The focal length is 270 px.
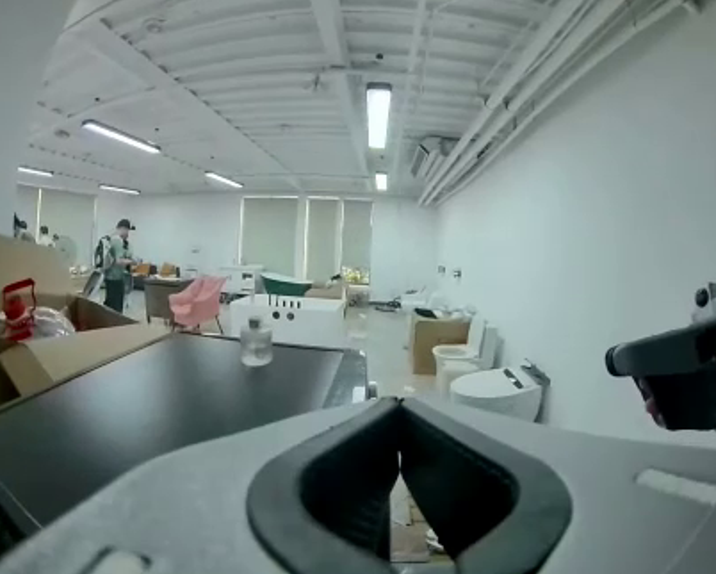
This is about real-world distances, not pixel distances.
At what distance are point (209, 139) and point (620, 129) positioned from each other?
4640 millimetres

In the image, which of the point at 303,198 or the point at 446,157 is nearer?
the point at 446,157

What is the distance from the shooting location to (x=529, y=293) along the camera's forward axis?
1.992 meters

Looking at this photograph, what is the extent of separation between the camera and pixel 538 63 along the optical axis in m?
1.106

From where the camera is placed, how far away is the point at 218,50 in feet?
5.327

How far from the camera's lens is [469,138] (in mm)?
2230

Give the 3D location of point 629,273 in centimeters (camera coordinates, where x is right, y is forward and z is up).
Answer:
(137.6, 96.8, 4.6)

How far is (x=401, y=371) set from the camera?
10.187 feet

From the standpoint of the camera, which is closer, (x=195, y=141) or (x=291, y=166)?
(x=195, y=141)

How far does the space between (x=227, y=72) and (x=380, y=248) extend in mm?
3602

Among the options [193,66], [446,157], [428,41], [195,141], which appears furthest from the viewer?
[195,141]

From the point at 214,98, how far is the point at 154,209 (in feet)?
11.811

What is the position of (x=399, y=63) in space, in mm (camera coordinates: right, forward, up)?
(287, 1746, 1804)

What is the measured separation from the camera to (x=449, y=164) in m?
3.108

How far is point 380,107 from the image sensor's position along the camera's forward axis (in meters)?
1.914

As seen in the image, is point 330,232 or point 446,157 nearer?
point 446,157

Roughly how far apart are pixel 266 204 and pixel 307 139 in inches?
69.27

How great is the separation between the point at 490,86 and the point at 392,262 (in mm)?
3447

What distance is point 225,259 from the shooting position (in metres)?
5.049

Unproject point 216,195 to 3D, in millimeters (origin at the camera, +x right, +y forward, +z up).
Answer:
(-2816, 4903, 1750)

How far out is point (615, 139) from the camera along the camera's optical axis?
3.167 feet

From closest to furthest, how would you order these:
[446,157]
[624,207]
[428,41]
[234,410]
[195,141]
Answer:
[234,410] < [624,207] < [428,41] < [446,157] < [195,141]

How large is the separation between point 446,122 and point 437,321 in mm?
2312
